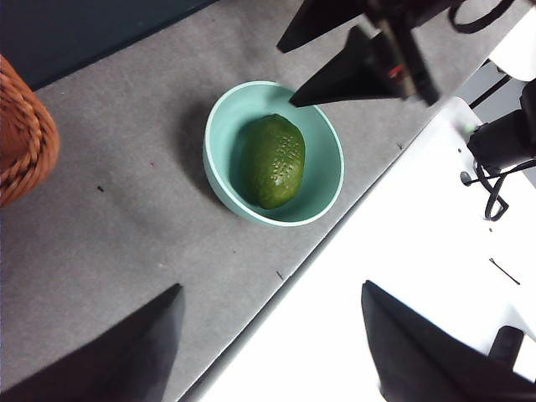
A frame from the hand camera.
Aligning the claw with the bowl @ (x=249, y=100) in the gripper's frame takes 2.1 centimetres left and 3.9 centimetres up.
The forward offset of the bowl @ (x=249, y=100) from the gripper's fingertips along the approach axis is 22.2 centimetres.
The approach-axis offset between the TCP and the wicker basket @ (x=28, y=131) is 11.0 centimetres.
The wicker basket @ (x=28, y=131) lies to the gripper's left.
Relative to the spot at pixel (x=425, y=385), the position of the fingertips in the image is higher.
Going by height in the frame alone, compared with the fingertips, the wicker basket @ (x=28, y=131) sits higher.
